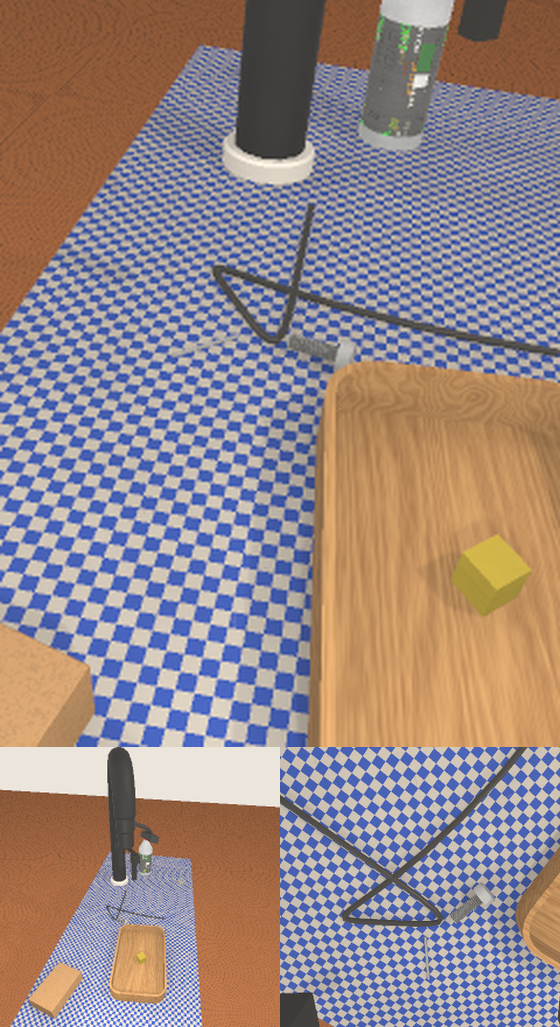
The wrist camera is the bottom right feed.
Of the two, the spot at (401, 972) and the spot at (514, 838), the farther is the spot at (401, 972).
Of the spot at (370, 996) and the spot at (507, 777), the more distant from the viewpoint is the spot at (370, 996).
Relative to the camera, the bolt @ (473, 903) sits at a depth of 13.3 inches.
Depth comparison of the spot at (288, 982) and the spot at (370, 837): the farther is the spot at (288, 982).
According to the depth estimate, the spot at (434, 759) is 12.5 inches from the camera.
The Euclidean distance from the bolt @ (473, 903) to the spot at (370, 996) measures 6.4 inches.
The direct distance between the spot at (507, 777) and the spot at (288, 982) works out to 12.3 inches.
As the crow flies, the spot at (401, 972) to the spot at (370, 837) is 5.8 inches.
